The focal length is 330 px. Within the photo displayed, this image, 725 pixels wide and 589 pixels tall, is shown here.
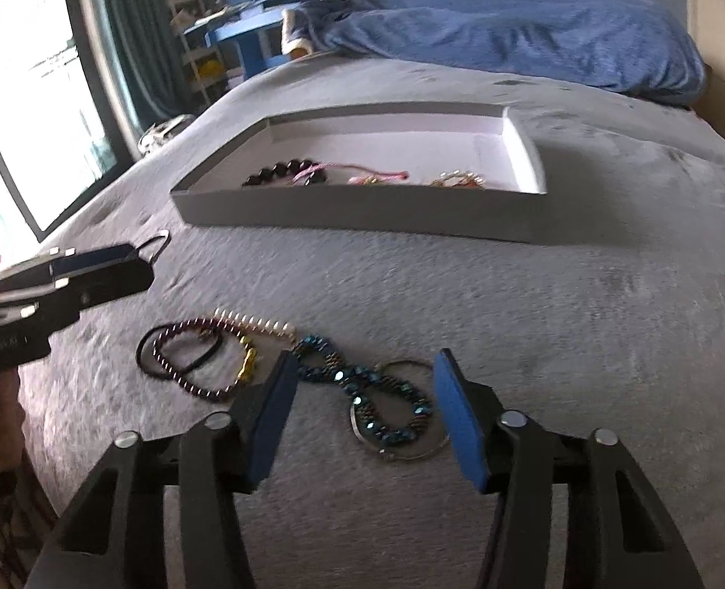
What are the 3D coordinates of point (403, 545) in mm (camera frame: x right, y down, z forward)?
(14, 89, 89)

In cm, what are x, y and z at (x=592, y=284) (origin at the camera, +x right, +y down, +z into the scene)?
(13.5, -0.4, 15.6)

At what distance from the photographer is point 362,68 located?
0.70 metres

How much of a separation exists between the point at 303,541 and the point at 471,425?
3.06 inches

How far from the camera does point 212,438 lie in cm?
6.8

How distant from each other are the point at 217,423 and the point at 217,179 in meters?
0.28

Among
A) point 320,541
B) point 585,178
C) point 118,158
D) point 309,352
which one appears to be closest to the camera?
point 320,541

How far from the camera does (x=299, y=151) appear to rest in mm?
331

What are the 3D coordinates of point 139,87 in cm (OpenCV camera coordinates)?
(-130.1, -118.0, 125.8)

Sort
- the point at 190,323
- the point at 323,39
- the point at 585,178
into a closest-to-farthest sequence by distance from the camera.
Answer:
the point at 190,323 < the point at 585,178 < the point at 323,39

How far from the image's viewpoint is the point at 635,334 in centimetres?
12.7

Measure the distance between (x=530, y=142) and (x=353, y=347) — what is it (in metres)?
0.21

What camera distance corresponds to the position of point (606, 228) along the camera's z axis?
18.5cm

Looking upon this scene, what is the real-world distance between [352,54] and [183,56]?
1489 millimetres

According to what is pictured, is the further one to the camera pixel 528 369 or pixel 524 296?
pixel 524 296

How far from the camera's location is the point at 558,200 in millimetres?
214

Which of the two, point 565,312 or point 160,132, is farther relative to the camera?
point 160,132

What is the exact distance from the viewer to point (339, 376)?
0.460ft

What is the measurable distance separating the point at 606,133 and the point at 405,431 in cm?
46.8

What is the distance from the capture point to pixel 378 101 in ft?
1.48

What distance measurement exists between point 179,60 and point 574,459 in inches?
93.68

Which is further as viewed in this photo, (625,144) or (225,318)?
(625,144)

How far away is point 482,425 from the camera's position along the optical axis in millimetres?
75
